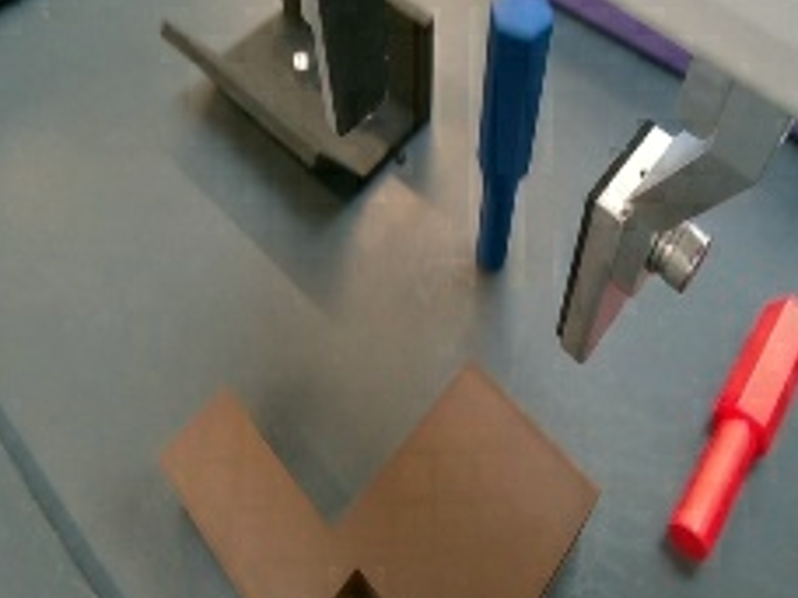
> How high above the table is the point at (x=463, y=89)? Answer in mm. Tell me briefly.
Relative to the table, the height of the point at (x=463, y=89) is 0 mm.
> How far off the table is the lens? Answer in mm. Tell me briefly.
The camera is 210 mm above the table.
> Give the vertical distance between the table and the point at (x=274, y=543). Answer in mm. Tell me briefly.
Measured up from the table, the point at (x=274, y=543) is at 31 mm.
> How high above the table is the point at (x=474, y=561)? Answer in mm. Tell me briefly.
Relative to the table, the height of the point at (x=474, y=561) is 30 mm.
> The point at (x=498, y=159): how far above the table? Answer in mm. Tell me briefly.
Measured up from the table, the point at (x=498, y=159) is at 56 mm.
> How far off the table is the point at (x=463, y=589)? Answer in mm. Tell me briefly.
Measured up from the table, the point at (x=463, y=589) is at 30 mm.
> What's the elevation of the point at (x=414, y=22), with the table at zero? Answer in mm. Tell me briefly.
Measured up from the table, the point at (x=414, y=22) is at 47 mm.
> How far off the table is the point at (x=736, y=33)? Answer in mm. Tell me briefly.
Measured up from the table, the point at (x=736, y=33) is at 174 mm.
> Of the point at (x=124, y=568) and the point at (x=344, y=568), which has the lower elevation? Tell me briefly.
Of the point at (x=124, y=568) and the point at (x=344, y=568), the point at (x=124, y=568) is lower.
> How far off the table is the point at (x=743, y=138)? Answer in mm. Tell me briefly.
Measured up from the table, the point at (x=743, y=138) is at 152 mm.
